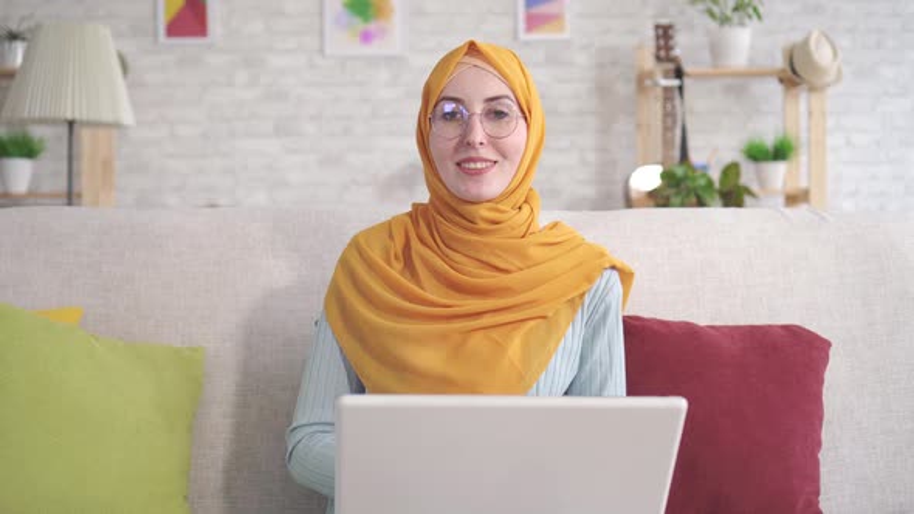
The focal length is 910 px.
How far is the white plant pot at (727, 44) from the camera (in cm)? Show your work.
Edge pixels: (709, 44), (751, 44)
Real size ≈ 19.9 cm
Size in the image = 751 - 709 = 42 px
Distance from the camera = focal length × real size / size in the image = 910 × 19.9 / 42 = 431.2 cm
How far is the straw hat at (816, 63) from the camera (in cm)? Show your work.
Edge pixels: (800, 39), (831, 85)
Real size ≈ 23.7 cm
Size in the image = √((831 - 800)² + (85 - 39)²) = 55 px
Distance from the camera = focal length × real size / size in the image = 910 × 23.7 / 55 = 392.1 cm
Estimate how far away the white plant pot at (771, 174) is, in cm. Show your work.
Edge pixels: (754, 170), (787, 170)
Real size ≈ 15.0 cm
Size in the image = 787 - 754 = 33 px
Distance from the camera = focal length × real size / size in the image = 910 × 15.0 / 33 = 413.6 cm
